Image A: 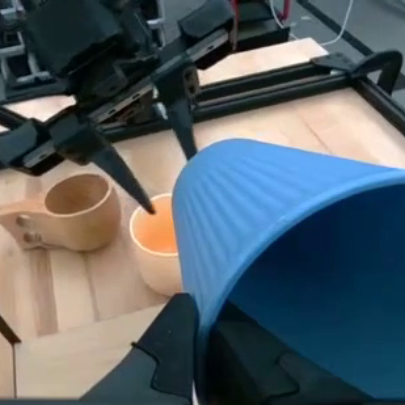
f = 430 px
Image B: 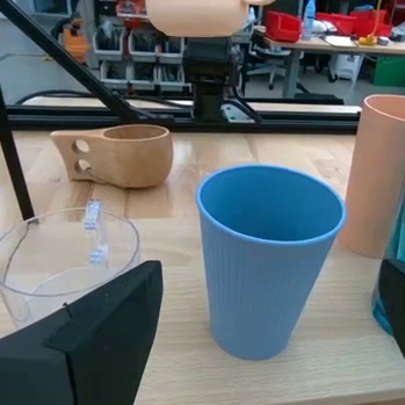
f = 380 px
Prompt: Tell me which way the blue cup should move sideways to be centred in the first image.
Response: left

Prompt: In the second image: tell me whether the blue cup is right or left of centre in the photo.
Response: right

